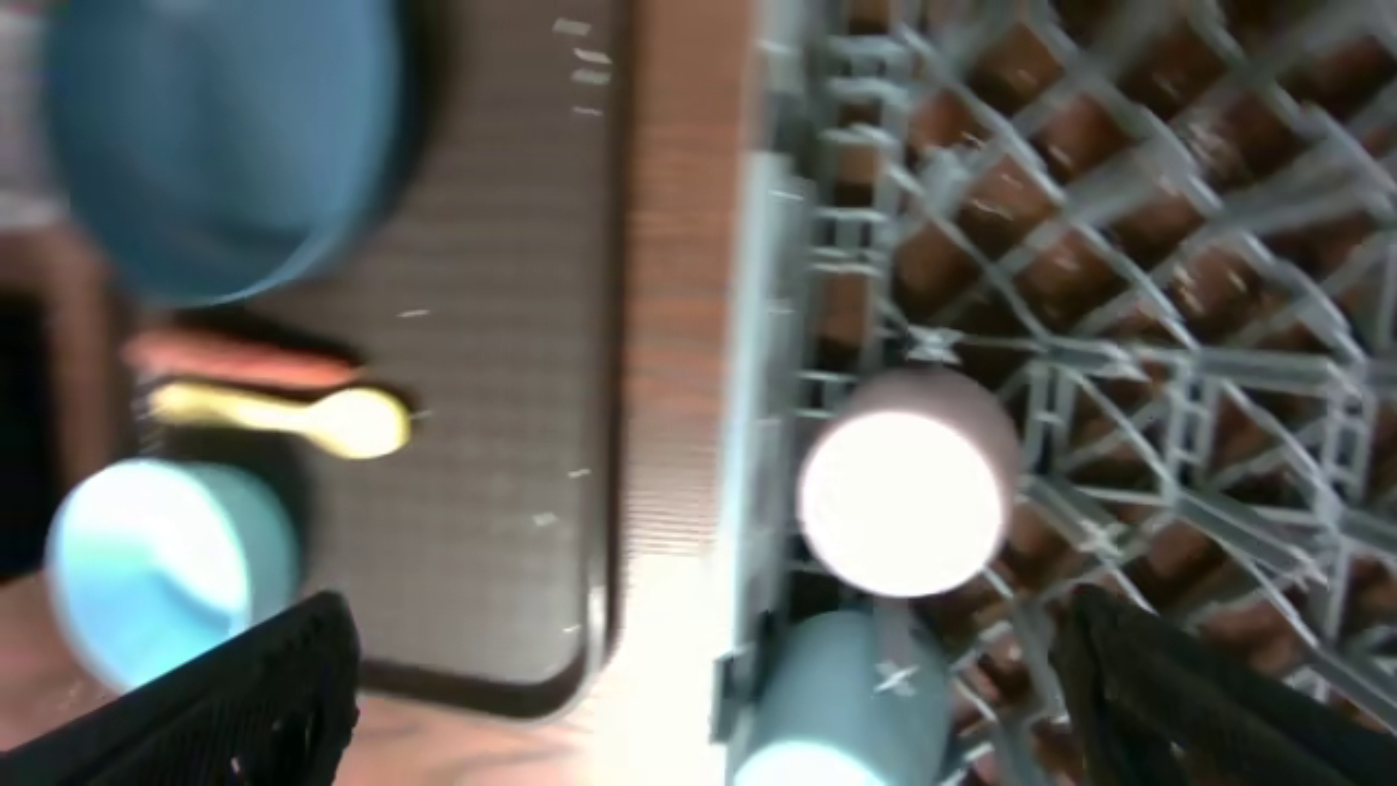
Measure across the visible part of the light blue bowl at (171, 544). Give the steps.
True size ≈ 12.2 cm
Edge pixels: (56, 614), (273, 496)
Size in the image = √((273 - 56)² + (614 - 496)²) = 247 px
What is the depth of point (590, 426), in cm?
33.4
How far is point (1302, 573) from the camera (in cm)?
25.8
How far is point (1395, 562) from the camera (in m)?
0.249
